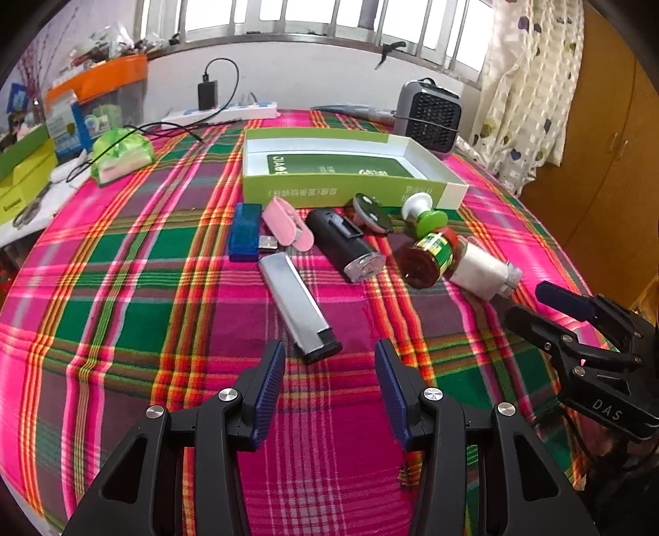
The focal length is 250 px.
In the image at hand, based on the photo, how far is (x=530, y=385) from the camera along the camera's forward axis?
130mm

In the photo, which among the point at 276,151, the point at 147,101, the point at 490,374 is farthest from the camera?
the point at 147,101

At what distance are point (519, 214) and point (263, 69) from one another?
0.70 metres

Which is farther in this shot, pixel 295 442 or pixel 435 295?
pixel 435 295

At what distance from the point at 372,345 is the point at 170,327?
0.12 m

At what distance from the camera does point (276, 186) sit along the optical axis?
0.644 ft

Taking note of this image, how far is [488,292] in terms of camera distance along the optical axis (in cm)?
17.0

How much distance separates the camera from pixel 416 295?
172 millimetres

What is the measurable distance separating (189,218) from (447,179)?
0.960ft

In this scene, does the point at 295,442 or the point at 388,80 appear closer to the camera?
the point at 295,442

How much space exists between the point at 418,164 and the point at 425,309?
0.26 meters

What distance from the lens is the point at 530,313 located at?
117 millimetres

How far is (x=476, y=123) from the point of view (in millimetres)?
595

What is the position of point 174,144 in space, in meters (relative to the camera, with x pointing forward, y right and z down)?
(0.319, -0.255, -0.225)

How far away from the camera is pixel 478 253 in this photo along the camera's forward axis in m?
0.16

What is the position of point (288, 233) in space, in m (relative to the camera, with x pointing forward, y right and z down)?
(0.172, -0.027, -0.032)

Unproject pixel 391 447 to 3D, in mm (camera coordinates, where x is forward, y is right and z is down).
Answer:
(104, 32, 83)

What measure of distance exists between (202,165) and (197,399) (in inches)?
10.79

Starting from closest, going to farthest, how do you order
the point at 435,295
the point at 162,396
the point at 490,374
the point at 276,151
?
the point at 162,396
the point at 490,374
the point at 435,295
the point at 276,151

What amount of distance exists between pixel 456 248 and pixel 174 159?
36.1 centimetres

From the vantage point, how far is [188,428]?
0.06 metres

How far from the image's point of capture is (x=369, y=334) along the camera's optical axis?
0.484 feet
